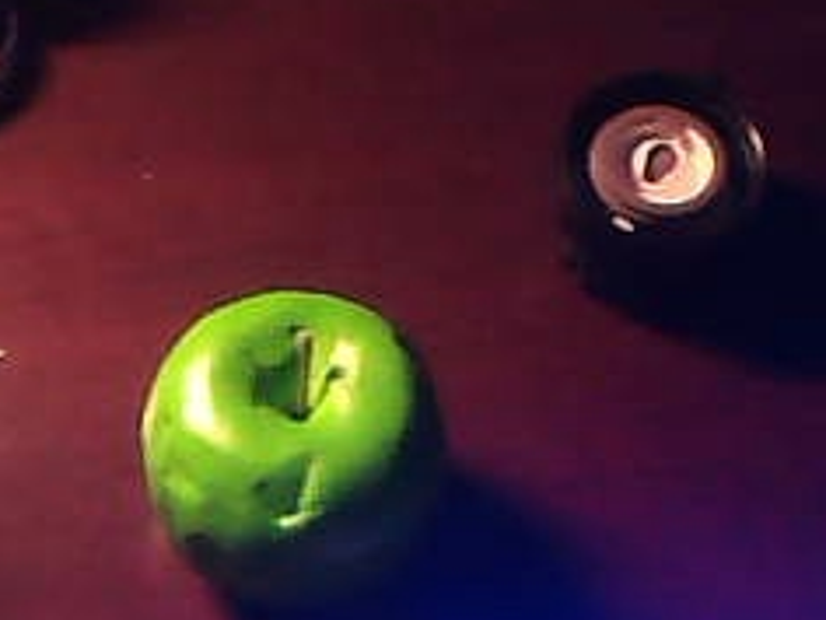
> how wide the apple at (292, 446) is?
3.1 in
